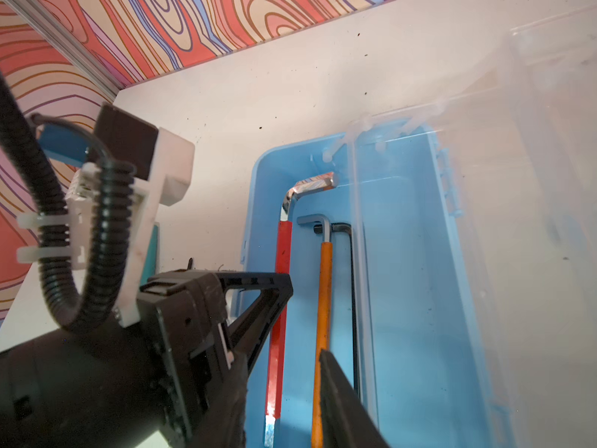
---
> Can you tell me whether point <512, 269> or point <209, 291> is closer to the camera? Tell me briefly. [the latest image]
Going with point <209, 291>.
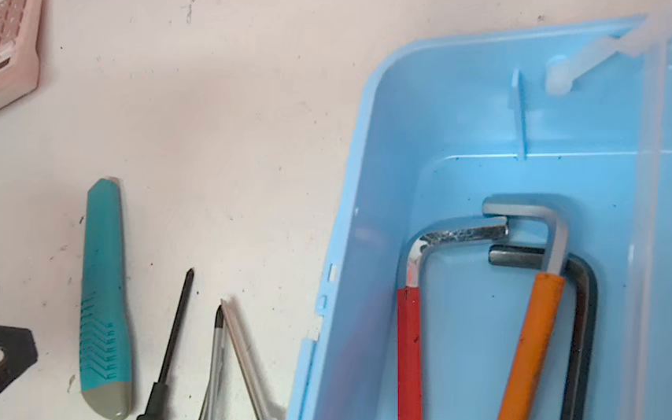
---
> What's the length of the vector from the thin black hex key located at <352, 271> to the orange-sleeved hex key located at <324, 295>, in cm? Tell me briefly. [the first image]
approx 4 cm
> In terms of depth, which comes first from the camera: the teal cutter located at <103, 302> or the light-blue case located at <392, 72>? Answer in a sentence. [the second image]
The light-blue case is the nearer one.
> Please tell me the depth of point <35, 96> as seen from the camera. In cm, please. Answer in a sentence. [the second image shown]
I'd say 44 cm.
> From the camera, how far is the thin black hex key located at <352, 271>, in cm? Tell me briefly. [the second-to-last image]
25 cm, roughly.
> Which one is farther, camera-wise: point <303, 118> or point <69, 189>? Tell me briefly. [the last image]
Looks like point <69, 189>.
